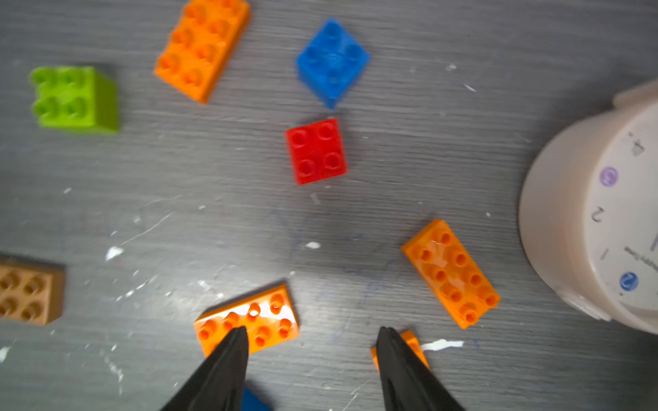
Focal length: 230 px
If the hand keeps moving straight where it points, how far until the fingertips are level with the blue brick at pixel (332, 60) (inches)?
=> roughly 3 inches
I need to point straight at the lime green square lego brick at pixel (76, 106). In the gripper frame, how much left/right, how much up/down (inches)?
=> left 6 inches, up 3 inches
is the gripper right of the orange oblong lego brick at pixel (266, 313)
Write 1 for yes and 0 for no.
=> 1
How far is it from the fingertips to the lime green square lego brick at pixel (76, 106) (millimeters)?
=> roughly 181 millimeters
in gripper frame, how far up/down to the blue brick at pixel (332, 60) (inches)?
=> up 4 inches
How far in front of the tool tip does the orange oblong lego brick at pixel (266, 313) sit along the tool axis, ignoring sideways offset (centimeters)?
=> roughly 4 centimeters
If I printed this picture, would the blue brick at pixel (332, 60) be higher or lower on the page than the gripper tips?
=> higher
